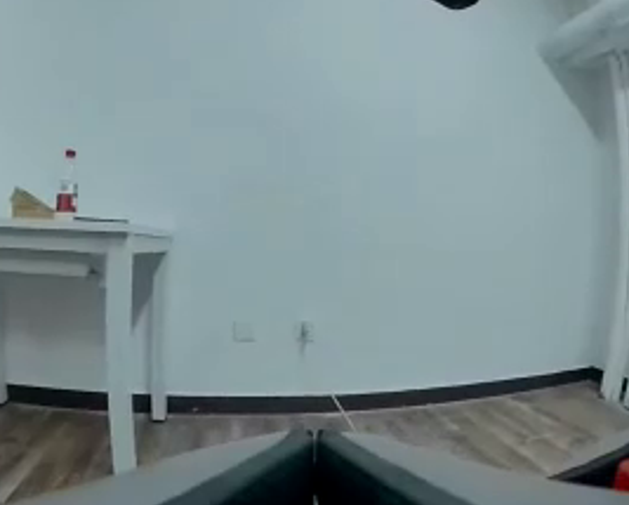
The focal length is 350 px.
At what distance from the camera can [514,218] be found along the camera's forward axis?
1.735 m

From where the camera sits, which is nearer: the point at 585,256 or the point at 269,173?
the point at 269,173

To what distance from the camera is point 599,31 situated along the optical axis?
1425mm

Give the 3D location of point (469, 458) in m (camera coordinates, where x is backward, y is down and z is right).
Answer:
(-1.136, 0.759, 0.571)

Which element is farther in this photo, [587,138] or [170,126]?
[587,138]

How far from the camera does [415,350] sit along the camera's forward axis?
1.618 meters

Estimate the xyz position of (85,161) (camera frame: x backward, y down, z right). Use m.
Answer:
(-1.272, -0.369, -0.927)

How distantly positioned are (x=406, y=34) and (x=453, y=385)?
1788mm

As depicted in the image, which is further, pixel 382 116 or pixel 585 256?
pixel 585 256

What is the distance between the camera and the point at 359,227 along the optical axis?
5.064ft

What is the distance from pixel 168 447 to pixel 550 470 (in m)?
1.365

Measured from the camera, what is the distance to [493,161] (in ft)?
5.576

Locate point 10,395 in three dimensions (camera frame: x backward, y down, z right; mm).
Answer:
(-1208, 625, -1327)

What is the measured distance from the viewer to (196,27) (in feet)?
4.460

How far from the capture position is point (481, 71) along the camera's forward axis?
1.685 meters

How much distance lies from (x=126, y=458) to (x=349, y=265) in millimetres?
1102

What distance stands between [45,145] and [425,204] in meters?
1.682

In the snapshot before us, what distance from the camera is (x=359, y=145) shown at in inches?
60.45

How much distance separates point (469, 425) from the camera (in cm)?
140.1

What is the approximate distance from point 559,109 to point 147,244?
230.8 cm

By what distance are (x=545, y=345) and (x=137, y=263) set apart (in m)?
2.148
